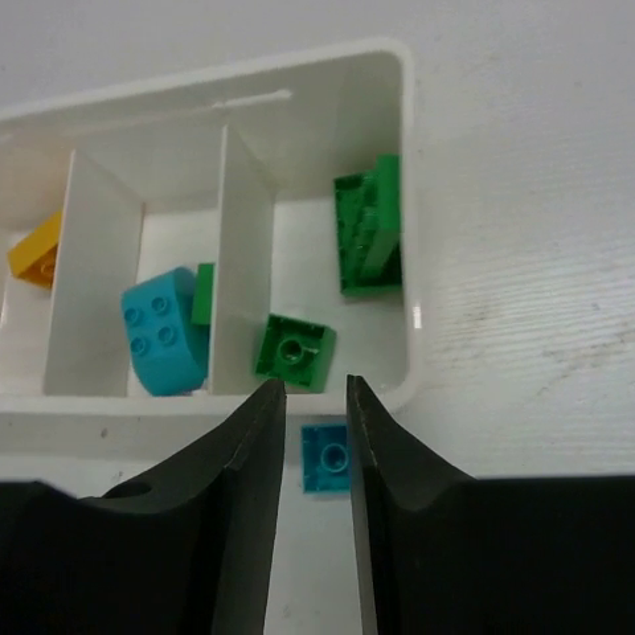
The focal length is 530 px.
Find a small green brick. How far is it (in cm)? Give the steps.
Location: (203, 274)
Opposite edges: (200, 325), (206, 263)
Size in the image = √((206 − 200)² + (325 − 263)²) = 62 px
True size ≈ 3.2 cm
Distance from the camera = focal length × true size / size in the image = 530 × 3.2 / 62 = 27.4 cm
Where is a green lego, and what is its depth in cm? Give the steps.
Location: (296, 351)
Opposite edges: (263, 343), (329, 361)
Size in the image = √((329 − 263)² + (361 − 343)²) = 68 px
True size ≈ 3.4 cm
Distance from the camera = focal length × true size / size in the image = 530 × 3.4 / 68 = 26.5 cm
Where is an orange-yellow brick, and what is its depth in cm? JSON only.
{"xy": [32, 257], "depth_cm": 30.1}
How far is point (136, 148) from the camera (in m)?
0.265
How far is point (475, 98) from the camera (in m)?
0.284
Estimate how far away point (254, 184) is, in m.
0.268
